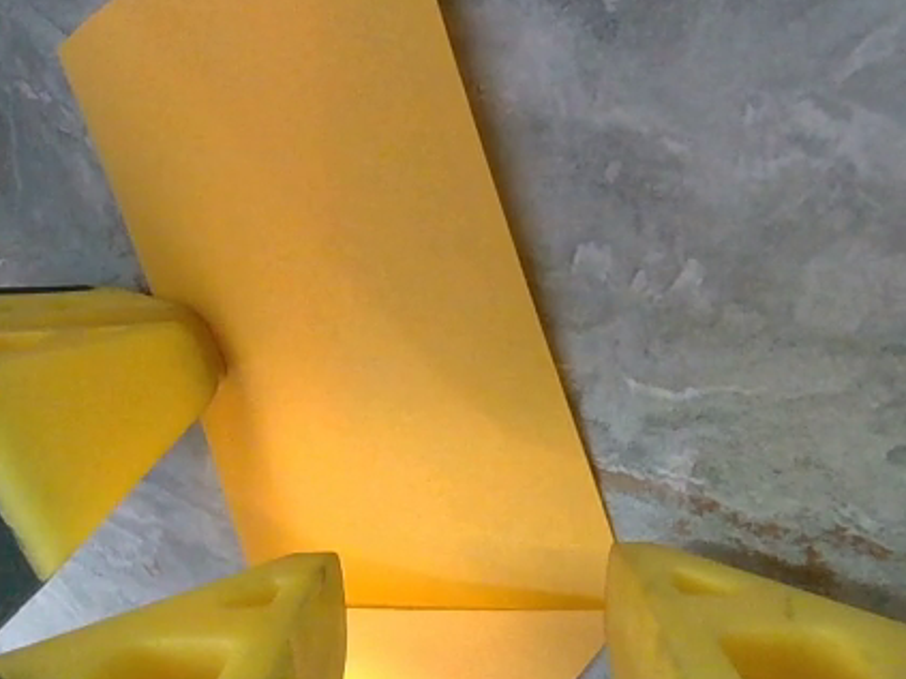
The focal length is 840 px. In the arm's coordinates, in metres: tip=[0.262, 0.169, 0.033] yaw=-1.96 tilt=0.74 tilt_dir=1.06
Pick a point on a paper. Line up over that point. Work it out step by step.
Paper: pixel (339, 249)
Where the gripper would land: (577, 506)
Offset right in the image ≈ -0.040 m
Offset up in the image ≈ 0.027 m
Image right, in the arm's axes = (cos(yaw), sin(yaw)) = (cos(-1.96), sin(-1.96)) = (-0.379, -0.925)
Image up, in the arm's axes = (-sin(yaw), cos(yaw)) = (0.925, -0.379)
Move = offset right * image right + offset up * image up = -0.040 * (-0.379, -0.925) + 0.027 * (0.925, -0.379) = (0.040, 0.027) m
Goal = tip + move = (0.262, 0.169) + (0.040, 0.027) = (0.302, 0.196) m
Length of the move = sqrt(0.040^2 + 0.027^2) = 0.048 m
Lined up before moving (within 0.02 m)? 0.048 >= 0.02, so no
